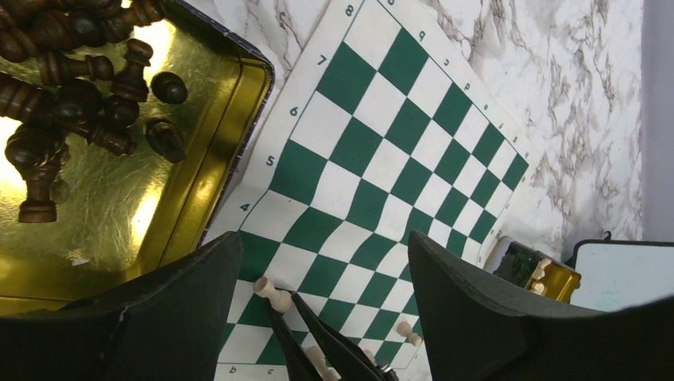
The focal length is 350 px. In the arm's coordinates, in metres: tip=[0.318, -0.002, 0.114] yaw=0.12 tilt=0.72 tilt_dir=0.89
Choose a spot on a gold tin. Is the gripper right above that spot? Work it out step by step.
Gold tin: pixel (191, 182)
Spot straight below the gripper: (247, 174)
Gap right in the image ≈ -0.037 m
Gap up in the image ≈ 0.005 m (measured in the arm's xy plane; from this camera angle, the point appears below the landing spot)
Image right, in the arm's axes = (cos(yaw), sin(yaw)) = (cos(0.12), sin(0.12)) = (0.993, 0.120)
Image up, in the arm's axes = (-sin(yaw), cos(yaw)) = (-0.120, 0.993)
Move = gap right * image right + gap up * image up = -0.037 * (0.993, 0.120) + 0.005 * (-0.120, 0.993) = (-0.037, 0.001) m
Target = tip + move = (0.318, -0.002) + (-0.037, 0.001) = (0.281, -0.001) m
Distance to move = sqrt((-0.037)^2 + 0.001^2) = 0.037 m
Lined up (within 0.02 m)? 0.037 >= 0.02, so no
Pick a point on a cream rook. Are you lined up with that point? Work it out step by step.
Cream rook: pixel (273, 295)
Spot straight below the gripper: (247, 174)
Gap right in the image ≈ 0.007 m
Gap up in the image ≈ -0.094 m
Image right, in the arm's axes = (cos(yaw), sin(yaw)) = (cos(0.12), sin(0.12)) = (0.993, 0.120)
Image up, in the arm's axes = (-sin(yaw), cos(yaw)) = (-0.120, 0.993)
Move = gap right * image right + gap up * image up = 0.007 * (0.993, 0.120) + (-0.094) * (-0.120, 0.993) = (0.018, -0.093) m
Target = tip + move = (0.318, -0.002) + (0.018, -0.093) = (0.336, -0.095) m
Distance to move = sqrt(0.018^2 + (-0.093)^2) = 0.095 m
Lined up (within 0.02 m)? 0.095 >= 0.02, so no
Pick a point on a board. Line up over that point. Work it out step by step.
Board: pixel (381, 135)
Spot straight below the gripper: (247, 174)
Gap right in the image ≈ 0.110 m
Gap up in the image ≈ 0.014 m
Image right, in the arm's axes = (cos(yaw), sin(yaw)) = (cos(0.12), sin(0.12)) = (0.993, 0.120)
Image up, in the arm's axes = (-sin(yaw), cos(yaw)) = (-0.120, 0.993)
Move = gap right * image right + gap up * image up = 0.110 * (0.993, 0.120) + 0.014 * (-0.120, 0.993) = (0.108, 0.027) m
Target = tip + move = (0.318, -0.002) + (0.108, 0.027) = (0.426, 0.025) m
Distance to move = sqrt(0.108^2 + 0.027^2) = 0.111 m
Lined up before the move (within 0.02 m)? 0.111 >= 0.02, so no
